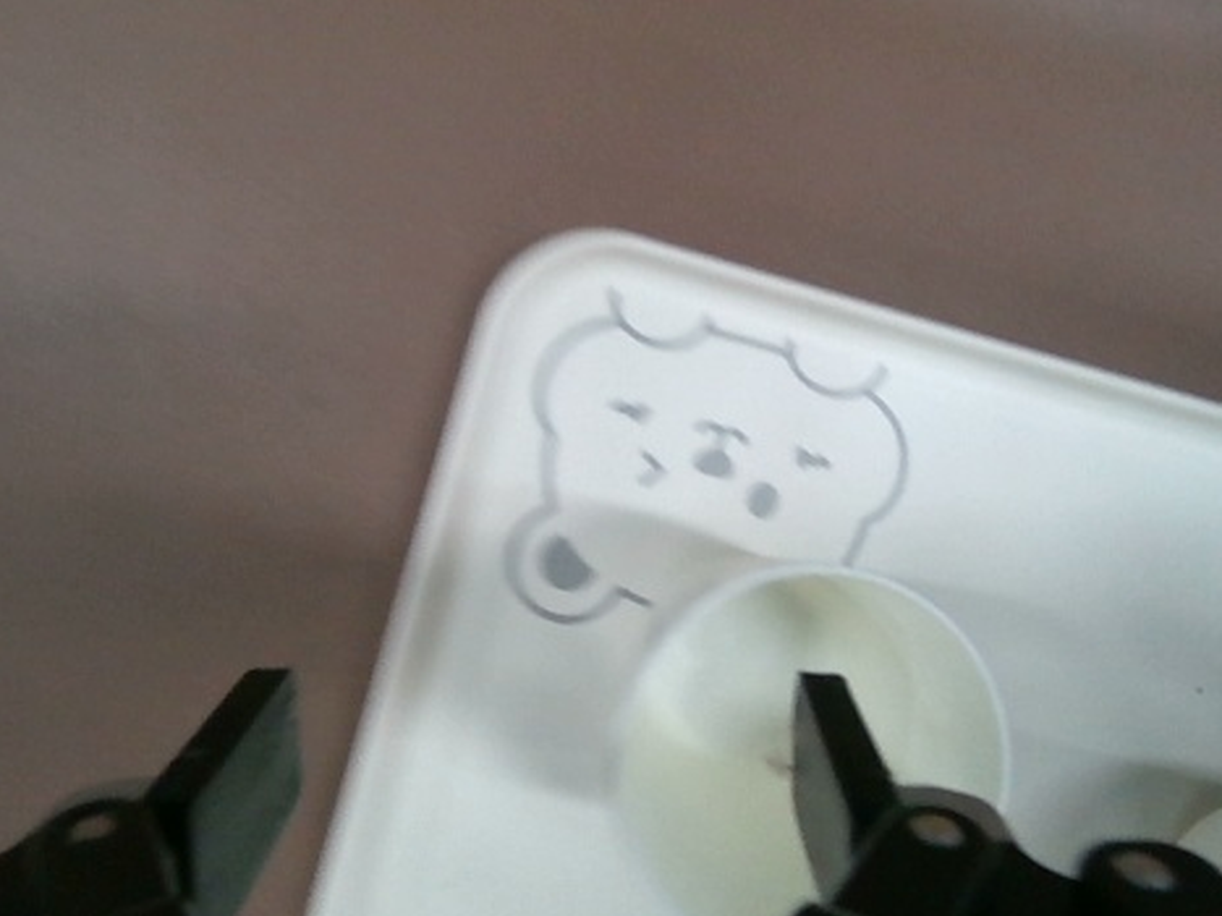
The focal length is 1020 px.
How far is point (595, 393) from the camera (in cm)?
27.3
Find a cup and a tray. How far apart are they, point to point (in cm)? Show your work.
Cup: at (707, 713), depth ≈ 26.7 cm
Tray: at (1189, 584), depth ≈ 27.7 cm
Gap across the image ≈ 13.7 cm
Depth gap = 27.7 - 26.7 = 1.0 cm
Total distance = √(gap across the image² + depth gap²) = √(13.7² + 1.0²) = 13.7 cm
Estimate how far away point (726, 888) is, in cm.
24.0
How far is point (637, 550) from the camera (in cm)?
27.1
